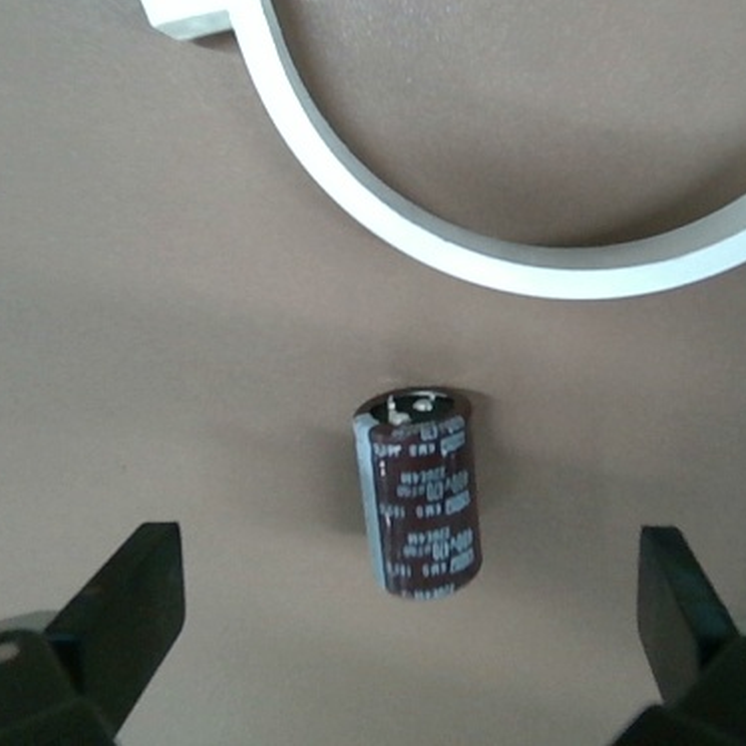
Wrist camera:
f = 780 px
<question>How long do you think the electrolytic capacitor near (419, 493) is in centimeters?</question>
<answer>5.3 cm</answer>
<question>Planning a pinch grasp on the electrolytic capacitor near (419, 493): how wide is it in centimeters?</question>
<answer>2.8 cm</answer>
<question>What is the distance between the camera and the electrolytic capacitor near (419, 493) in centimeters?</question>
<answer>18.8 cm</answer>
